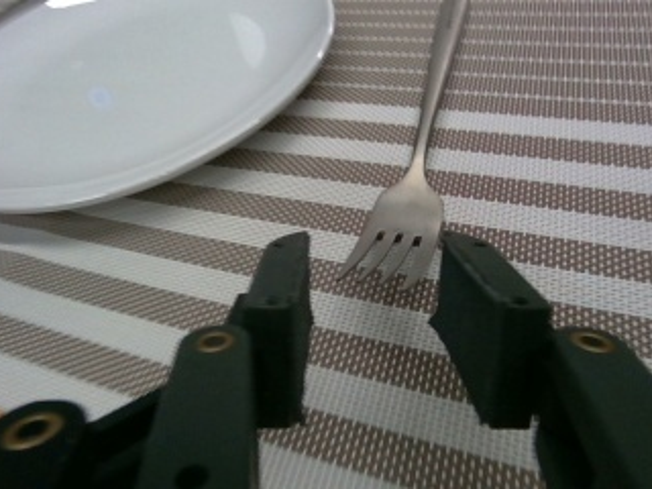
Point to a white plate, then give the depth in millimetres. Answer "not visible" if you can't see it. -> [111, 92], 214 mm
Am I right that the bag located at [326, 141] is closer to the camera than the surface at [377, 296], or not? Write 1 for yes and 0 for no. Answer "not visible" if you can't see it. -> not visible
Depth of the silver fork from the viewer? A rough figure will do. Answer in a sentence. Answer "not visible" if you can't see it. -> I'd say 143 mm.
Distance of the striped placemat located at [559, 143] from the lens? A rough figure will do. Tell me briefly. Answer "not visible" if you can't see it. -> Looks like 150 mm.
